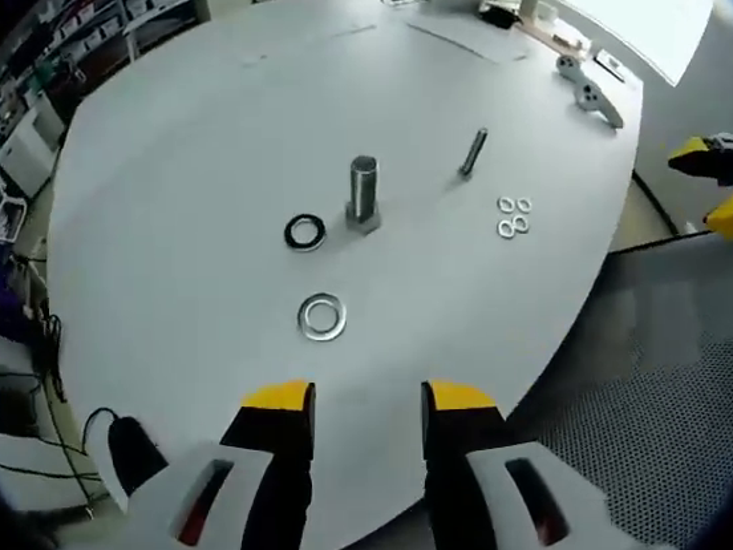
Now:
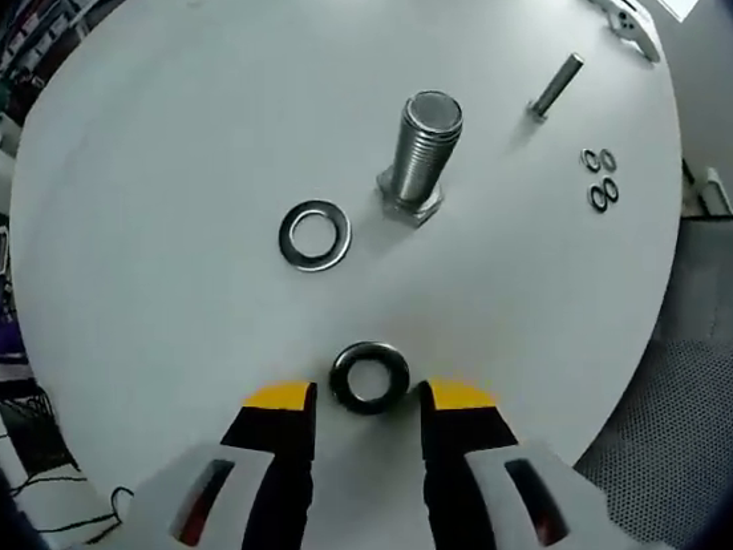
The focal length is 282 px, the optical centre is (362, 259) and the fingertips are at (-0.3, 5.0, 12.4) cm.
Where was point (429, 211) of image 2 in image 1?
[373, 226]
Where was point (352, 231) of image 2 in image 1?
[326, 233]
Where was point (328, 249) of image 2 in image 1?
[311, 240]
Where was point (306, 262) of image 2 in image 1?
[296, 246]
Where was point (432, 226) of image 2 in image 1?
[374, 236]
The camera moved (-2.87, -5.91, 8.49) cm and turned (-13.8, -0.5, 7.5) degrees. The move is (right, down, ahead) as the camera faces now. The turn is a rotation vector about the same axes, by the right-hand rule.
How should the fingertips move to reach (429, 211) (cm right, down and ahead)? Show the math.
Same point in image 1: (373, 226)
Lens distortion: small
Without the rotation = (373, 226) rotated by (13.8, 0.5, -7.5) degrees = (367, 152)
Disparity in x = 367 - 429 = -62 px
Pixels from centre = 367 - 362 = 5 px
Depth = (focal length * move right - pixels from centre * move ahead) / disparity = (282 * (-2.87) - 5 * 8.49) / (-62) = (-809.34 - 42.45) / (-62) = -851.79 / (-62) = 13.7 cm
Right of the camera: about 3.4 cm
Down from the camera: about -2.4 cm
From the fingertips = (right, down, depth) - fingertips = (3.4, -2.4, 13.7) - (-0.3, 5.0, 12.4) = (3.7, -7.4, 1.3) cm
Between the fingers? no
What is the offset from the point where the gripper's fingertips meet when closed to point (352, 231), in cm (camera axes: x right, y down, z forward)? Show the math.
Same point in image 1: (326, 233)
Lens distortion: small
Without the rotation = (326, 233) rotated by (13.8, 0.5, -7.5) degrees = (319, 167)
Disparity in y = 167 - 231 = -64 px
Pixels from centre = 167 - 259 = -92 px
Depth = (focal length * move down - pixels from centre * move ahead) / disparity = (282 * (-5.91) - (-92) * 8.49) / (-64) = (-1666.62 - (-781.08)) / (-64) = -885.54 / (-64) = 13.8 cm
Right of the camera = (x - centre x) * depth / focal length = (352 - 362) * 13.8 / 282 = -0.5 cm
Down from the camera = (y - centre y) * depth / focal length = (231 - 259) * 13.8 / 282 = -1.4 cm
From the fingertips = (right, down, depth) - fingertips = (-0.5, -1.4, 13.8) - (-0.3, 5.0, 12.4) = (-0.2, -6.4, 1.4) cm
Between the fingers? no
